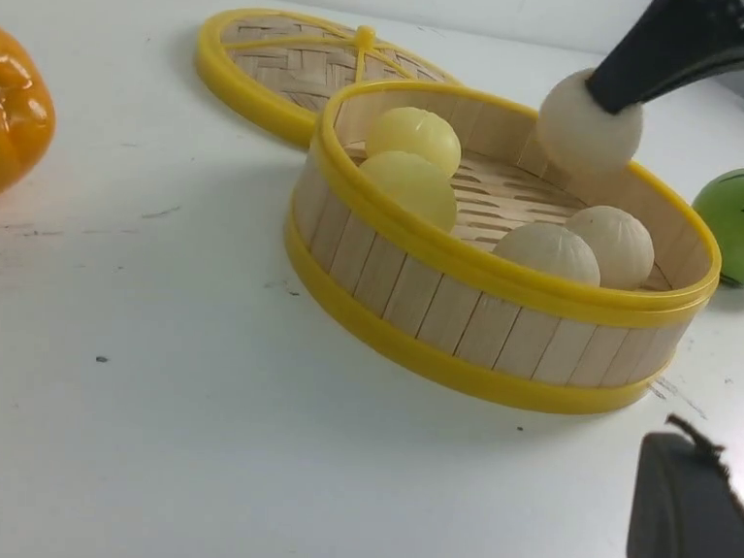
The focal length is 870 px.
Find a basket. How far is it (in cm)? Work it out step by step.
Location: (539, 342)
Endpoints: (308, 155), (676, 346)
Size in the image = √((676 − 308)² + (346 − 155)²) = 415 px
Actual size ≈ 19.8 cm
Depth = focal length × actual size / size in the image = 870 × 19.8 / 415 = 41.5 cm
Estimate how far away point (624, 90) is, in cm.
43.1
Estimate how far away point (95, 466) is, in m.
0.292
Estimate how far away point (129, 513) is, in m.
0.281
